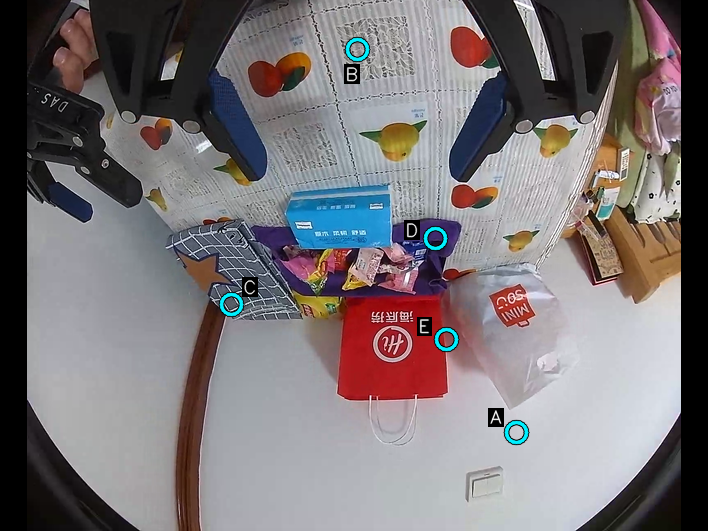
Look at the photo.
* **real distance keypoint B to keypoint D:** 311 mm.
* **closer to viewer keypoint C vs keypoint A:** Keypoint A.
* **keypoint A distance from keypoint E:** 326 mm.
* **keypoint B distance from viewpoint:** 218 mm.
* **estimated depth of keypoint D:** 410 mm.
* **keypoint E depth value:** 589 mm.
